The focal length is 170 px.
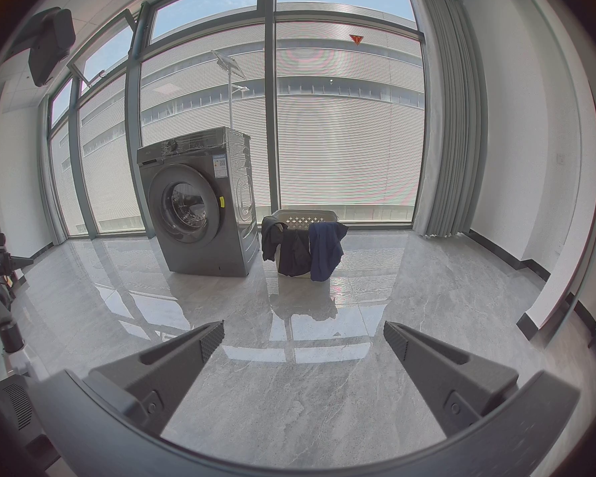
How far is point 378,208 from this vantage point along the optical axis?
1.68 meters

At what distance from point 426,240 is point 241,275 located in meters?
1.64

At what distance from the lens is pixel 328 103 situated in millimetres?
1238

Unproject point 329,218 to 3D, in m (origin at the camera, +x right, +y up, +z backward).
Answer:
(0.200, 0.128, -1.085)

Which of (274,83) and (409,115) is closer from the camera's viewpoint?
(274,83)

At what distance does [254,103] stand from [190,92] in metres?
0.66

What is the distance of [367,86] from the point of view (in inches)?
45.23

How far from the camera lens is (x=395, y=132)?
52.41 inches

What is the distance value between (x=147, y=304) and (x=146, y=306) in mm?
15

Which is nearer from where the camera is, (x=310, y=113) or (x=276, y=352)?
(x=276, y=352)

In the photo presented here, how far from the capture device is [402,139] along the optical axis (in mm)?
1361

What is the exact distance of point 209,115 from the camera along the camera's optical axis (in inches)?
49.02

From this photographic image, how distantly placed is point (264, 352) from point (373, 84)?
81.15 inches

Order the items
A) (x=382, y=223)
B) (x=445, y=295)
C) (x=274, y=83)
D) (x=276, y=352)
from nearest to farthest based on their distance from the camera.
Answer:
(x=276, y=352)
(x=445, y=295)
(x=274, y=83)
(x=382, y=223)

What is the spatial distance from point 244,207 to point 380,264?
98.0 cm

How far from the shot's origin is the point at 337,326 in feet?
2.35

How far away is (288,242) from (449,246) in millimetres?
1533

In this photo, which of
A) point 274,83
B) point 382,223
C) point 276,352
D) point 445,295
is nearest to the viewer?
point 276,352

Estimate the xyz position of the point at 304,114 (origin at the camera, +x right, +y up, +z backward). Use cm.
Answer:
(5.8, 106.2, -128.4)

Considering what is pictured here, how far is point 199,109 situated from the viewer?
1.21m

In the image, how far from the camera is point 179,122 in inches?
49.47

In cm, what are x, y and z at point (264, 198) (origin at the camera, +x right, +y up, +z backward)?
(-31.2, 37.2, -159.5)

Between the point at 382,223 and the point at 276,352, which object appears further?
the point at 382,223
